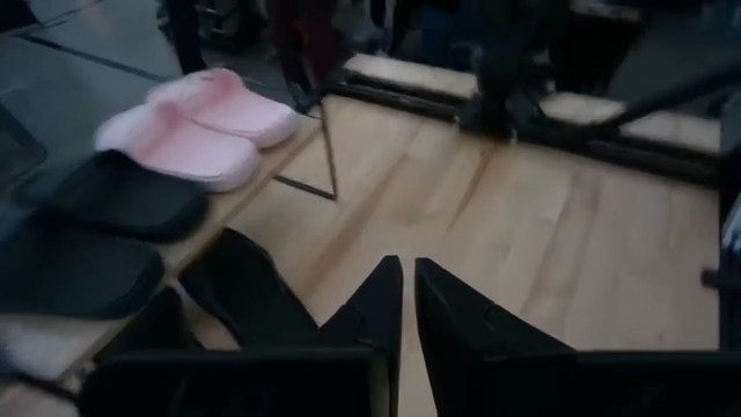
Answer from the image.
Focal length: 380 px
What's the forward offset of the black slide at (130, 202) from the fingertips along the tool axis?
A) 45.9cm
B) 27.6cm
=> B)
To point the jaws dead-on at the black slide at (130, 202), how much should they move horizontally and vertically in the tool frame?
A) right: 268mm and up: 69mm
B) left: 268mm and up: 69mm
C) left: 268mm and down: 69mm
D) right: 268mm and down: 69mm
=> C)
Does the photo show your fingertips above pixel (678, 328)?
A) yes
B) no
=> A)
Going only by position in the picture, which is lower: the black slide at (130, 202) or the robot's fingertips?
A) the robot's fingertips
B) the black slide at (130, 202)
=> A)
